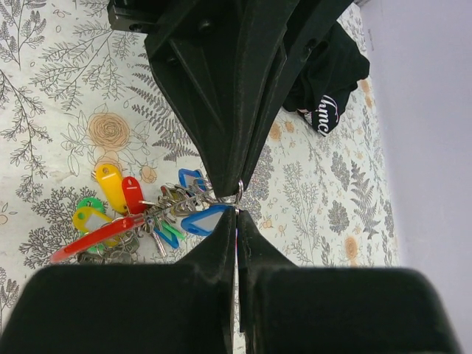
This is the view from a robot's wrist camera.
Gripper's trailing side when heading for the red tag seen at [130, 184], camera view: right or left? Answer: Right.
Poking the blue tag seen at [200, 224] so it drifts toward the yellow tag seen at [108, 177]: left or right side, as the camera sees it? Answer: Right.
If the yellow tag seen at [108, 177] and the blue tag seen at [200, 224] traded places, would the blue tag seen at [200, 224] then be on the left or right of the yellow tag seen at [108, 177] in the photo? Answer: Left.
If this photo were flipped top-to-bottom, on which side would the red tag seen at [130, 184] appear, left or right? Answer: Left.
